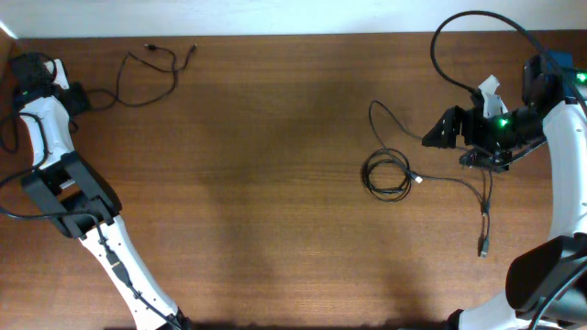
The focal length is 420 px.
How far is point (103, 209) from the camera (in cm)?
66.5
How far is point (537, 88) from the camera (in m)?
0.539
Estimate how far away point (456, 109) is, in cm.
67.2
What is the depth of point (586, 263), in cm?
41.4
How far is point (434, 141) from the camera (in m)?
0.701
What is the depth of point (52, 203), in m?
0.637
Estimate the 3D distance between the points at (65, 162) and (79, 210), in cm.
8.0
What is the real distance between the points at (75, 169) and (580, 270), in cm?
66.1
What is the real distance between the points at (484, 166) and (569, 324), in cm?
30.5
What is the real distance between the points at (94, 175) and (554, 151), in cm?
64.5
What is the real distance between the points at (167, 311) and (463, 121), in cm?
57.3
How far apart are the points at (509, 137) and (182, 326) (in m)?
0.594
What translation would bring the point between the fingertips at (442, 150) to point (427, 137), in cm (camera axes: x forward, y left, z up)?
-3.1, 3.7, 2.3
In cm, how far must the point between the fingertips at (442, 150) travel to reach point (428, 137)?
5.4
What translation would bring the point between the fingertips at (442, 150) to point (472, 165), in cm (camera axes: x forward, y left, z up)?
-0.8, -5.1, -2.6
